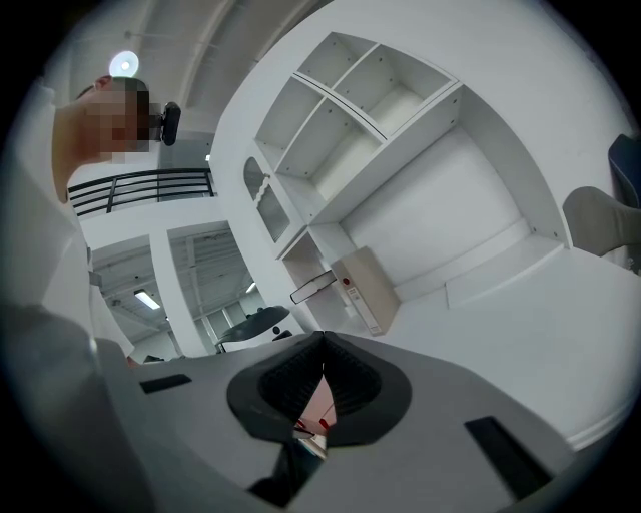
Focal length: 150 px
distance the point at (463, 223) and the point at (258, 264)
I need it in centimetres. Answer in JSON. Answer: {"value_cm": 155.8}
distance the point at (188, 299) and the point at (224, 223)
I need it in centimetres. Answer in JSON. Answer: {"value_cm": 346.4}
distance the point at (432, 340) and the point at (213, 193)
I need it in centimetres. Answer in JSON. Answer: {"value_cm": 286.5}
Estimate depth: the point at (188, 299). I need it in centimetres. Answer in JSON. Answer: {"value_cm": 345.8}
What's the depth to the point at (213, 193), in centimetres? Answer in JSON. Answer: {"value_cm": 196.7}
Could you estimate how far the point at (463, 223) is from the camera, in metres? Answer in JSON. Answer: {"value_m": 0.446}
